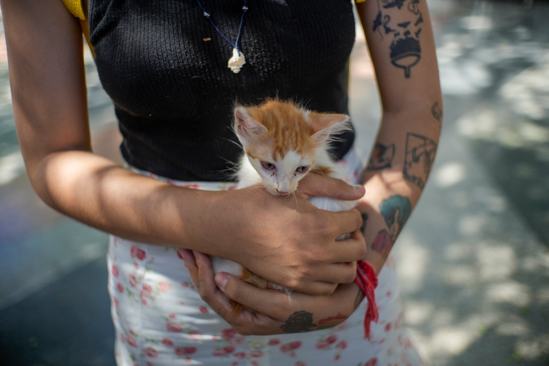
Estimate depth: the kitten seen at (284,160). Depth: 46.9cm.
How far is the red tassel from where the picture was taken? 47.6cm or so.
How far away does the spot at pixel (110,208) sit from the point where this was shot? Around 46.1cm.
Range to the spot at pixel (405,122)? 52.7cm, roughly.
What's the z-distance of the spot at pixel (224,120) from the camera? Its depth is about 48.9cm.
